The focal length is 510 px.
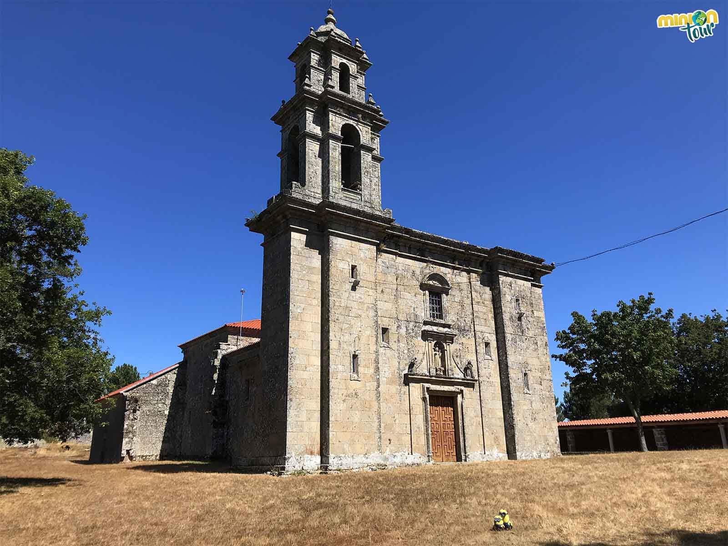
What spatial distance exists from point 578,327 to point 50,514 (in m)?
28.4

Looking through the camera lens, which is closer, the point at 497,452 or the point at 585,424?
the point at 497,452

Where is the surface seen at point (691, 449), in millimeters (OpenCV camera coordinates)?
(17584, 9481, 27375)

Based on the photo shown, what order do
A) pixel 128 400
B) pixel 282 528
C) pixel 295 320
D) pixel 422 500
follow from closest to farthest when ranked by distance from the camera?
pixel 282 528
pixel 422 500
pixel 295 320
pixel 128 400

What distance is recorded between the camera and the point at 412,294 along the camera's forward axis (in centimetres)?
2362

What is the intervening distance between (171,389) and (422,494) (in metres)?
25.6

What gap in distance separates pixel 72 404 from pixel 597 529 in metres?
16.3

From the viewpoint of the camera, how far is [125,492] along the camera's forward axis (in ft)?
50.7

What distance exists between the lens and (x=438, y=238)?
81.9 feet

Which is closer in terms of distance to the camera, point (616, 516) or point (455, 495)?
point (616, 516)

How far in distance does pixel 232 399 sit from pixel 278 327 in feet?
38.2

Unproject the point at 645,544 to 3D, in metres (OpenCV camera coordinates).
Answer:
(4.93, 4.75, 8.92)

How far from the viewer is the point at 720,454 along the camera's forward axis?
2034 cm

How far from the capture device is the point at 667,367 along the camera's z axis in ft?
100

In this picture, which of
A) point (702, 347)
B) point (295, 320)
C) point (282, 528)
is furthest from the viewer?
point (702, 347)

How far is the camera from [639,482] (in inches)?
566

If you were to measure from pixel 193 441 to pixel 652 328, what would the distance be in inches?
1137

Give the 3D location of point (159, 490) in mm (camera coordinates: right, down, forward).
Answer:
(-6177, 6562, 15414)

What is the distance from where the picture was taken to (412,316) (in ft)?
76.3

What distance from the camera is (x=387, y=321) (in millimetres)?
22219

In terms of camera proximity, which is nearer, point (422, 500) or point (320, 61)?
point (422, 500)

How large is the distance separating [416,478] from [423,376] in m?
6.71

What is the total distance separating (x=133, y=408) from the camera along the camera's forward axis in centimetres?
3192
